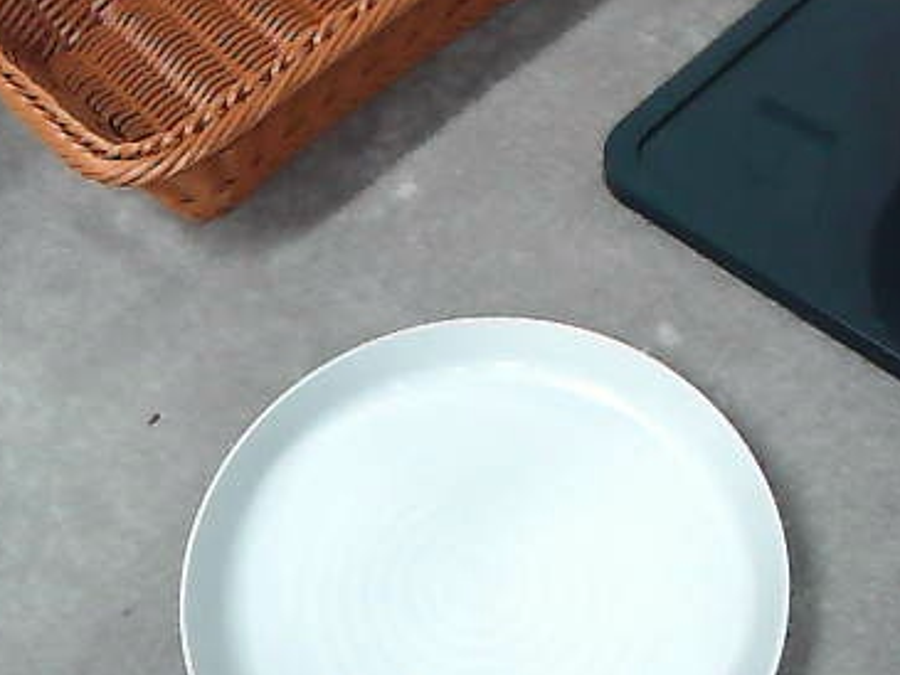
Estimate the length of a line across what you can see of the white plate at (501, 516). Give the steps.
Physical span ≈ 18.5 cm
Edges: (180, 597), (787, 582)
Span in pixels = √((787 − 180)² + (597 − 582)²) = 607 px
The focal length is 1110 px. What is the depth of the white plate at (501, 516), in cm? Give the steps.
Depth = focal length × physical span / span in pixels = 1110 × 18.5 / 607 = 33.8 cm
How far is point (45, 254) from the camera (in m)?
0.467
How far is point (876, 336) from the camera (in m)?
0.365
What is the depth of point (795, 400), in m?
0.369
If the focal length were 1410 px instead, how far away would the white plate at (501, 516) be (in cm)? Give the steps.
Depth = focal length × physical span / span in pixels = 1410 × 18.5 / 607 = 43.0 cm
